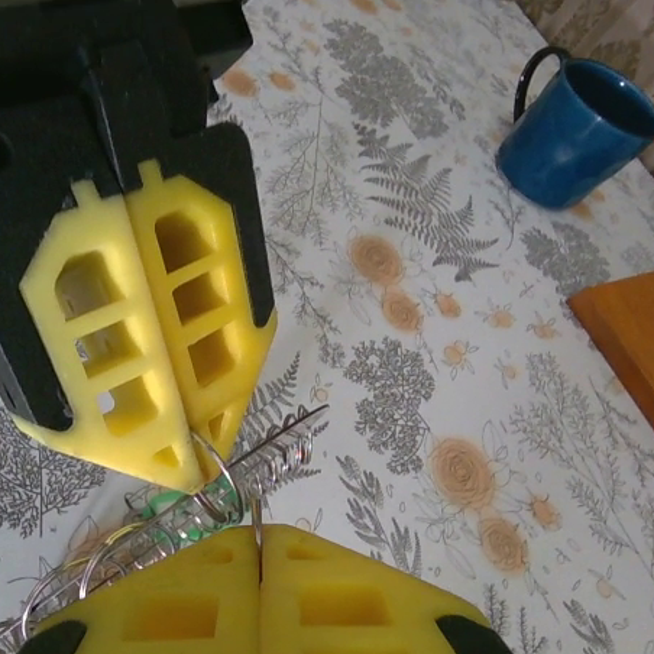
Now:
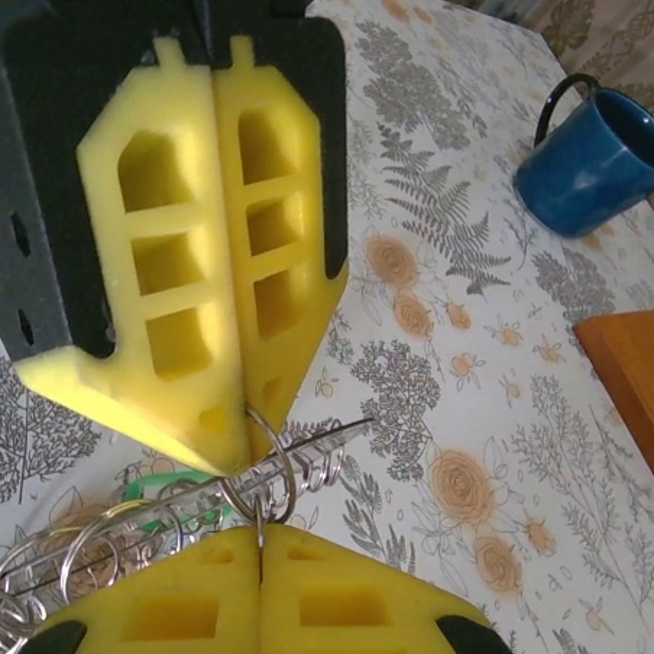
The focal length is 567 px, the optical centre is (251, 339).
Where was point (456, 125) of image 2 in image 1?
[433, 112]
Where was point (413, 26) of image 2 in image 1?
[381, 17]
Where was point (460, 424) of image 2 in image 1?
[457, 412]
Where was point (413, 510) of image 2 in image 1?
[414, 500]
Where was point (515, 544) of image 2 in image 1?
[520, 523]
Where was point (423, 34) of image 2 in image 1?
[392, 23]
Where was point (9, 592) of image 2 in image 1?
[40, 619]
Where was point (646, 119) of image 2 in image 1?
[622, 83]
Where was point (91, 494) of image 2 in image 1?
[105, 520]
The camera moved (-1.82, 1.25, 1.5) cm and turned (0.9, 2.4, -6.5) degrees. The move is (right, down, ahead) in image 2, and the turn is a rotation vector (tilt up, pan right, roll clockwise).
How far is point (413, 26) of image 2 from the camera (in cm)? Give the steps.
Match in image 1: (381, 17)
Lens distortion: small
With the camera's turn undone = (381, 17) rotated by (-0.9, -2.4, 6.5) degrees = (390, 47)
Parallax in x = 390 - 413 = -23 px
Pixels from centre = 390 - 251 = 139 px
Depth = (focal length * move right - pixels from centre * move ahead) / parallax = (567 * (-1.82) - 139 * 1.5) / (-23) = (-1031.94 - 208.5) / (-23) = -1240.44 / (-23) = 53.9 cm
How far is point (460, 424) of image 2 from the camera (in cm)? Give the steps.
Match in image 1: (457, 412)
Lens distortion: small
With the camera's turn undone = (457, 412) rotated by (-0.9, -2.4, 6.5) degrees = (421, 441)
Parallax in x = 421 - 460 = -39 px
Pixels from centre = 421 - 251 = 170 px
Depth = (focal length * move right - pixels from centre * move ahead) / parallax = (567 * (-1.82) - 170 * 1.5) / (-39) = (-1031.94 - 255) / (-39) = -1286.94 / (-39) = 33.0 cm
